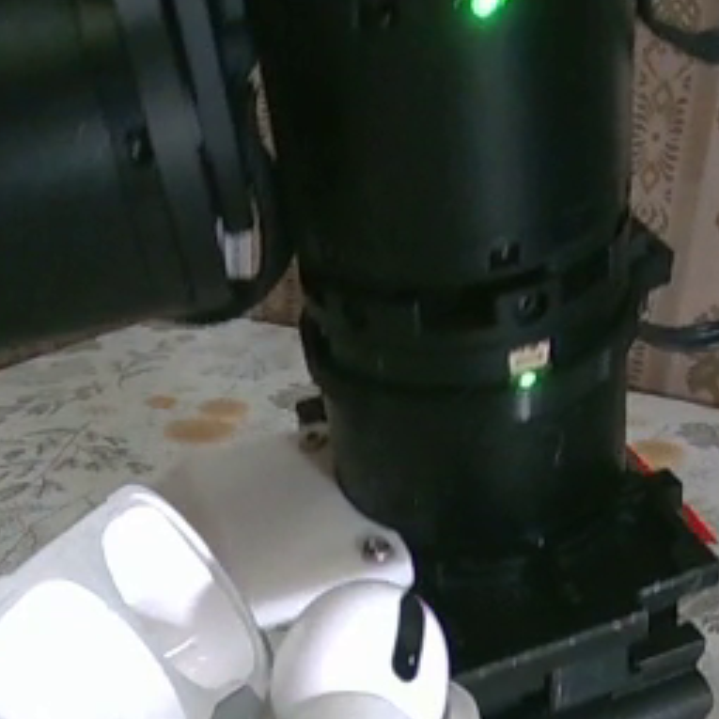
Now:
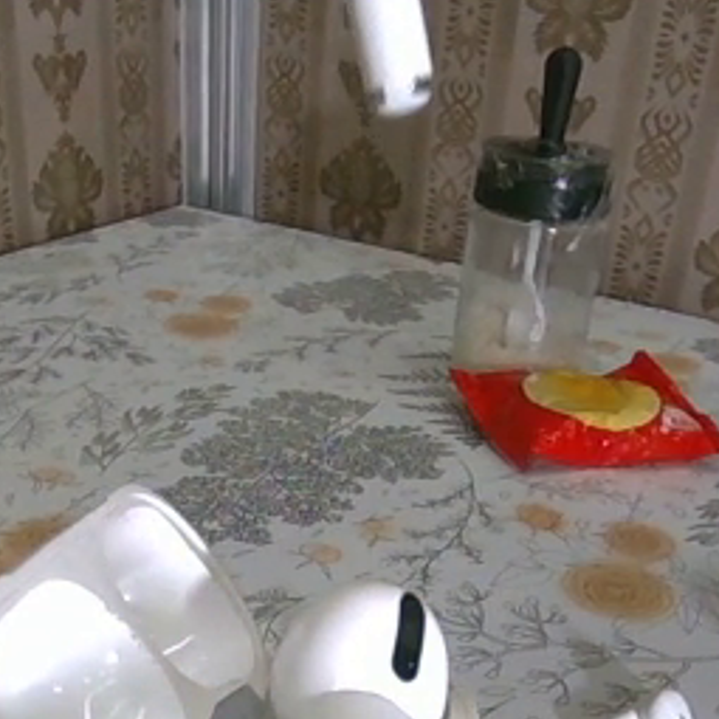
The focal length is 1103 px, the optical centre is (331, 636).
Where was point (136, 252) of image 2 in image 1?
[137, 358]
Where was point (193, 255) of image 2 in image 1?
[192, 358]
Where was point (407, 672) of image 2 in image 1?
on the gripper
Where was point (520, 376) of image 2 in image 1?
hidden
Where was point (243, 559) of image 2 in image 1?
hidden
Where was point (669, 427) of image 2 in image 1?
hidden
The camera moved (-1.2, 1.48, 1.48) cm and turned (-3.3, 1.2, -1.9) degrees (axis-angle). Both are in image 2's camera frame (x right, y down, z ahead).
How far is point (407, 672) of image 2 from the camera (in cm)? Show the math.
In image 1: it moves with the camera, so can't triangulate
Depth by eye ≈ 8.5 cm
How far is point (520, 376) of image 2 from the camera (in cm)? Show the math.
In image 1: hidden, so can't triangulate
Depth by eye ≈ 50.0 cm
